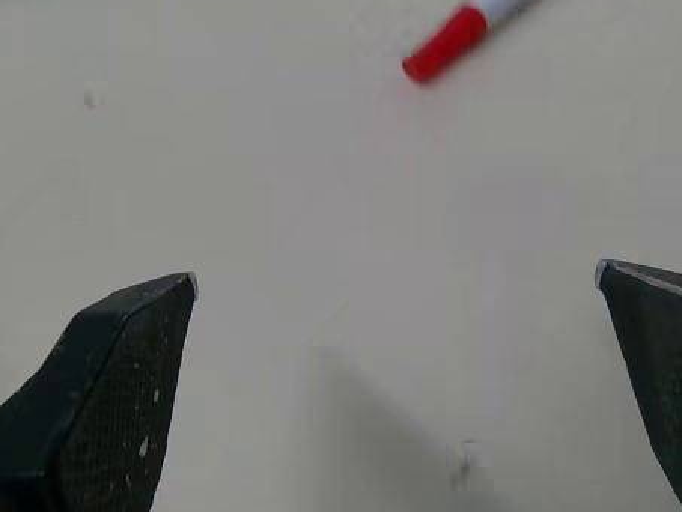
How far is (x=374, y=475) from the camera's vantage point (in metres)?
0.14

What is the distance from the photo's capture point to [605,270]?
0.10 m

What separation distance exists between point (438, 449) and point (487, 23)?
5.73 inches

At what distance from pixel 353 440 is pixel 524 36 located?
150 mm

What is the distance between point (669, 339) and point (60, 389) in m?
0.08

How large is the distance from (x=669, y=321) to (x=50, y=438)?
3.05 inches

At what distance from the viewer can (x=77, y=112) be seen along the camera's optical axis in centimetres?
23.8

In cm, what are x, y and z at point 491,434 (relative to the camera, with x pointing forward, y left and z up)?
(14.0, -3.5, -4.1)

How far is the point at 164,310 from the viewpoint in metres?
0.09

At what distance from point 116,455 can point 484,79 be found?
0.571 feet

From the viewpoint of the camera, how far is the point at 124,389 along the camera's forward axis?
0.07 metres

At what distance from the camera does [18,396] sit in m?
0.06

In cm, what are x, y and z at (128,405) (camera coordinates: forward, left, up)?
(7.3, 2.6, -1.8)

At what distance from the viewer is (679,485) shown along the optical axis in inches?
3.14

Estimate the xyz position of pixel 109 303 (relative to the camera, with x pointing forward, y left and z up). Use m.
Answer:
(0.081, 0.031, -0.006)

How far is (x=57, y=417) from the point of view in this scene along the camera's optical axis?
61 mm

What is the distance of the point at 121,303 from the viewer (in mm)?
80
